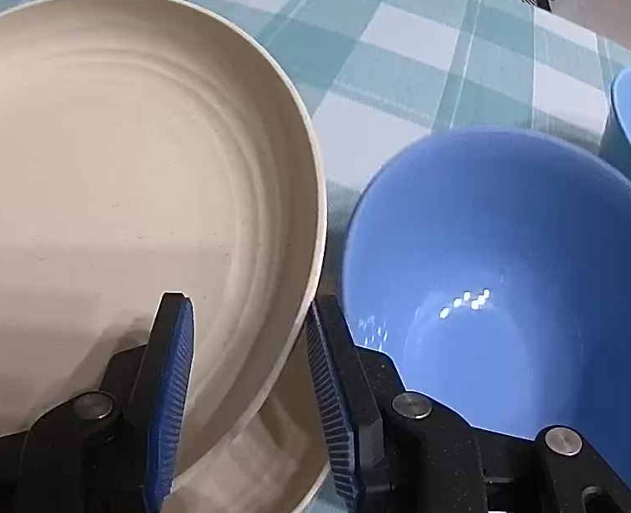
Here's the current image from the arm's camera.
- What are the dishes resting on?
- A checked tablecloth.
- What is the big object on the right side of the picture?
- It is a shiny blue bowl.
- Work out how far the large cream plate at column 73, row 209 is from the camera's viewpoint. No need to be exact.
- 17 cm
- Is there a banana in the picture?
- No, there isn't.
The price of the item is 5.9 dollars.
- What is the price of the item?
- The item's price is 5.9 dollars.
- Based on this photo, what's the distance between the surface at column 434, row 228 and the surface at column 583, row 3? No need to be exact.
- 205 cm
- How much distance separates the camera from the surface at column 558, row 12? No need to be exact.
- 158 cm
